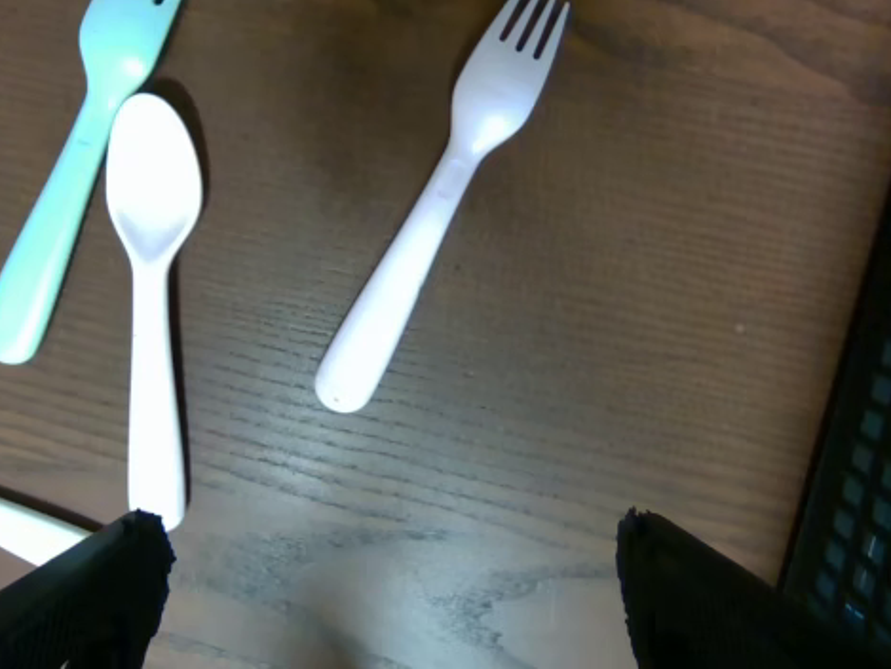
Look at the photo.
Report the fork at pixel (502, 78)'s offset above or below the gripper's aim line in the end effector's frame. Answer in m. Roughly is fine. Up: 0.06 m.
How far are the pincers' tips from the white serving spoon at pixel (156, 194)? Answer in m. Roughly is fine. About 0.16 m.
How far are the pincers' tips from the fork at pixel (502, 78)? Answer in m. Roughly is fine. About 0.16 m.
